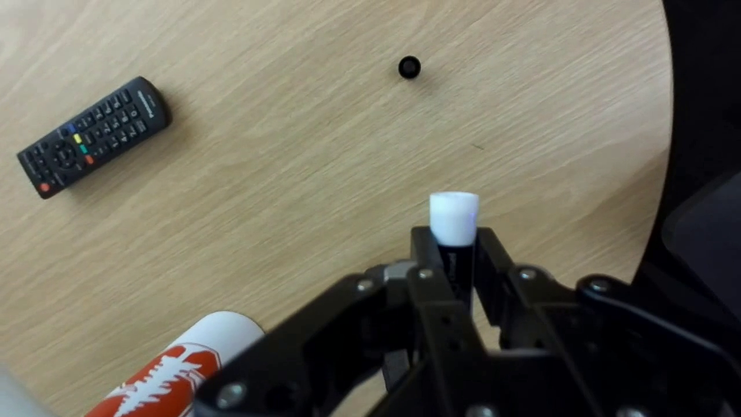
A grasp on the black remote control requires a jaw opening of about 5.0 centimeters.
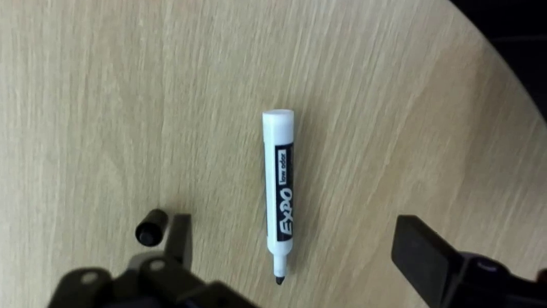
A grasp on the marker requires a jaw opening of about 1.6 centimeters.
